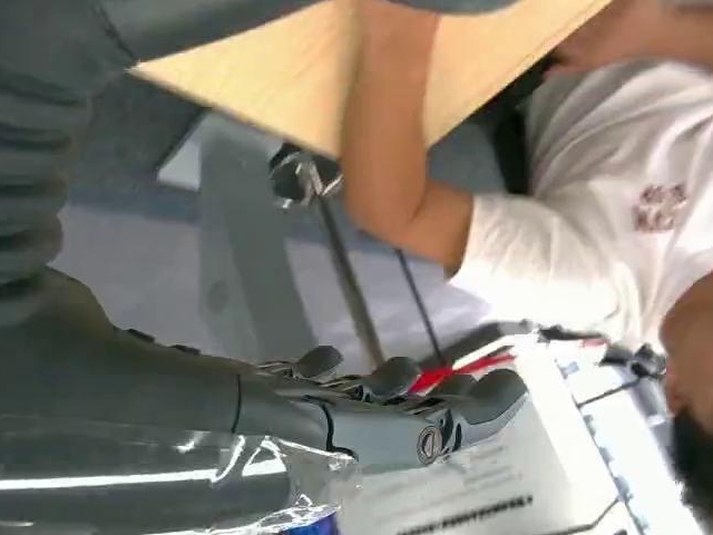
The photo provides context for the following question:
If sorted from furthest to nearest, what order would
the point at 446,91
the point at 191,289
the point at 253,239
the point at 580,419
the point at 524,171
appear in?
1. the point at 580,419
2. the point at 191,289
3. the point at 253,239
4. the point at 524,171
5. the point at 446,91

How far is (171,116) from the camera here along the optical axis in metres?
1.417

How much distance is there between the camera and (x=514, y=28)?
1.575ft

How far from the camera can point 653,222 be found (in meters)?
0.619

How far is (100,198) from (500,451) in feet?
15.396

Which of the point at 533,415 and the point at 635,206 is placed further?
the point at 533,415

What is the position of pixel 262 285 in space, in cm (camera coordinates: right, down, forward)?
(-25.3, 5.0, 132.3)

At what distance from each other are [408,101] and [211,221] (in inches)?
41.23

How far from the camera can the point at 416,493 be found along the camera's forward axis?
5.339 meters

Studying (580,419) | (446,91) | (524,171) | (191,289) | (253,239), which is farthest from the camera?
(580,419)

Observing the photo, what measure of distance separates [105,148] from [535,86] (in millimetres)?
1227

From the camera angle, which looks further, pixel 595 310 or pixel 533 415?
pixel 533 415

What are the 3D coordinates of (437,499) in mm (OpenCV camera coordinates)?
(891, 2555, 5218)

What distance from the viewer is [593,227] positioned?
2.109ft

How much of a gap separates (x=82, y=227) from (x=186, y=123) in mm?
593

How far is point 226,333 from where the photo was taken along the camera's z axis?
1.303 metres

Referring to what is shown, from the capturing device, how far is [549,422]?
4.843 metres

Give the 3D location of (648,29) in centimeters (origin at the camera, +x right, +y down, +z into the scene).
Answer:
(36.6, -29.8, 58.1)

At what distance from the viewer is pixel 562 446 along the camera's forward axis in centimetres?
473.0

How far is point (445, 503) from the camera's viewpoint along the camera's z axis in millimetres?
5170

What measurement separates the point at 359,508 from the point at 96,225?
4.949 metres

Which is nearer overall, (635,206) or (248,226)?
(635,206)

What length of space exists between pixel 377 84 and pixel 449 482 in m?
5.494
